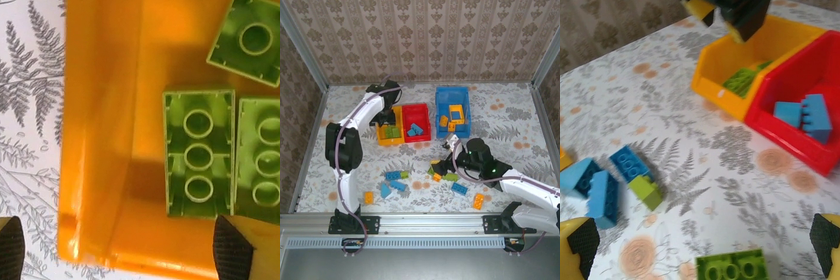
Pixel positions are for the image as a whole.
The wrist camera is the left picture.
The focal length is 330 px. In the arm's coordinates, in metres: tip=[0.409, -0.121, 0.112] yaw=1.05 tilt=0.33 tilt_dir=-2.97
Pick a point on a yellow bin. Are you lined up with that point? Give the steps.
Yellow bin: at (96, 75)
Spot straight below the gripper: (152, 141)
Error right in the picture ≈ -0.010 m
Error up in the picture ≈ 0.042 m
Picture right, in the arm's axes = (cos(yaw), sin(yaw)) = (cos(1.05), sin(1.05)) = (0.498, 0.867)
Picture up, in the arm's axes = (-sin(yaw), cos(yaw)) = (-0.867, 0.498)
Move = error right × picture right + error up × picture up = -0.010 × (0.498, 0.867) + 0.042 × (-0.867, 0.498) = (-0.041, 0.012) m
Goal = tip + move = (0.409, -0.121) + (-0.041, 0.012) = (0.368, -0.109) m
Length of the move = √((-0.041)² + 0.012²) = 0.043 m
Lined up (within 0.02 m)? 0.043 ≥ 0.02, so no
